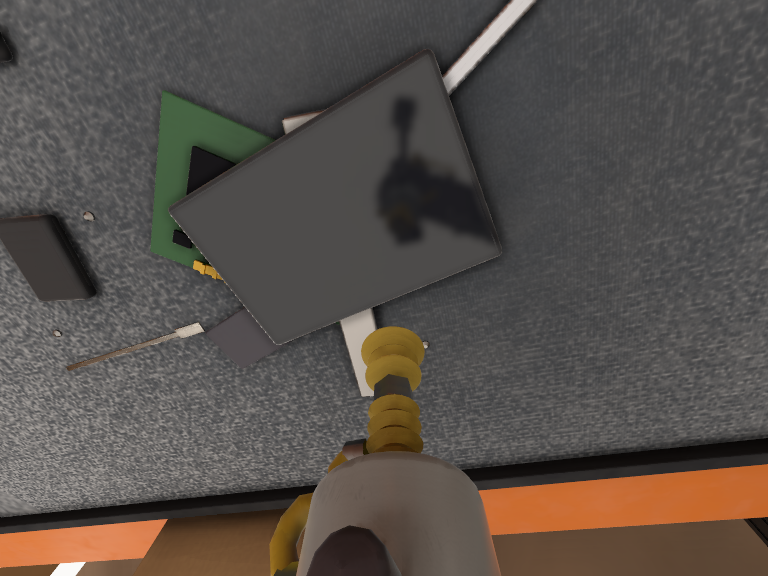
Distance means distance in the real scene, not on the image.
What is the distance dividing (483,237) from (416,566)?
170 mm

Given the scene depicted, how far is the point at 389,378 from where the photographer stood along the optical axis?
10.1cm

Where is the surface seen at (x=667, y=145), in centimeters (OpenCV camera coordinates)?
(16.3, -8.2, 17.9)

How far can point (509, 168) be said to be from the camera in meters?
0.190

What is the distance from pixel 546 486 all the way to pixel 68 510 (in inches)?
23.47

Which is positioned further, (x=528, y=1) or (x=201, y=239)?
(x=201, y=239)

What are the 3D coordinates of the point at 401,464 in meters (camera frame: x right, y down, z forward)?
(0.004, 0.035, 0.062)

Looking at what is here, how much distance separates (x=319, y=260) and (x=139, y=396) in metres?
0.250

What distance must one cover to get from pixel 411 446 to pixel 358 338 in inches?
6.35

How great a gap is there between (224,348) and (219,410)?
82 millimetres

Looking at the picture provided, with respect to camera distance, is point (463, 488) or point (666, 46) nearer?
point (463, 488)

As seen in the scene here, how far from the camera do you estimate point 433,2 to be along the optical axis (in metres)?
0.159

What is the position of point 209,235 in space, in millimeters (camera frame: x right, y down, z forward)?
(-112, -34, 200)

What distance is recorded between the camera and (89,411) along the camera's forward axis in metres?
0.315

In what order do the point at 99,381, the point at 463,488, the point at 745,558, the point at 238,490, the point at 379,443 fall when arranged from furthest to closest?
the point at 745,558 > the point at 238,490 > the point at 99,381 > the point at 379,443 > the point at 463,488

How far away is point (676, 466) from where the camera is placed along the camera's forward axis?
10.69 inches

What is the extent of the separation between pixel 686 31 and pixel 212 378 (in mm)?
396

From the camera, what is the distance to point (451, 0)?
15.8 centimetres

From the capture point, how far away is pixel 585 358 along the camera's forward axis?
24.6cm

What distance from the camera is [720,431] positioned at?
0.883 ft

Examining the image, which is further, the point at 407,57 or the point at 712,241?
the point at 712,241

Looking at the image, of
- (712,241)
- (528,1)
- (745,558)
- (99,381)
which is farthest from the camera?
(745,558)

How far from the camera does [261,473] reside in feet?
1.117
